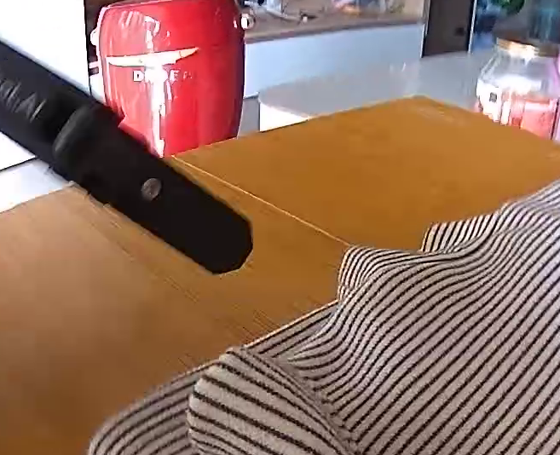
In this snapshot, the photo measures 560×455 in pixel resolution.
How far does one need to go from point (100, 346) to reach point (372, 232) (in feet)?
0.528

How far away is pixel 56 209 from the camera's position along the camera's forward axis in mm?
374

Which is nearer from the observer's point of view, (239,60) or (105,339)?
(105,339)

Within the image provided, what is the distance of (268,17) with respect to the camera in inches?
99.91

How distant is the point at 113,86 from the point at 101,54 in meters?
0.061

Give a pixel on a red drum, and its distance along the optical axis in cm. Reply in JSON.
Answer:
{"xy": [174, 57], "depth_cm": 99.2}

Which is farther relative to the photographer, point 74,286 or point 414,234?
point 414,234

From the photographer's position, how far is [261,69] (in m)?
2.359

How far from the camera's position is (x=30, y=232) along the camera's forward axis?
0.348m

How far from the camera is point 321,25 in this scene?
2.548m

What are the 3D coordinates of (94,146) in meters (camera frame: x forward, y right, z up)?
(0.139, -0.042, 0.019)

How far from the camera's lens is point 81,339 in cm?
25.9

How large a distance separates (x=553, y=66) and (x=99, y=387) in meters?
0.741

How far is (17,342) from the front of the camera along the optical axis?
257 millimetres

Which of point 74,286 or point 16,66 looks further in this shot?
point 74,286

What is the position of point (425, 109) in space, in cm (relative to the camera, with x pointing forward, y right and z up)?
(56.1, 12.9, 10.9)

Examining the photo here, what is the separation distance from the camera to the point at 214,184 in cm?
40.0
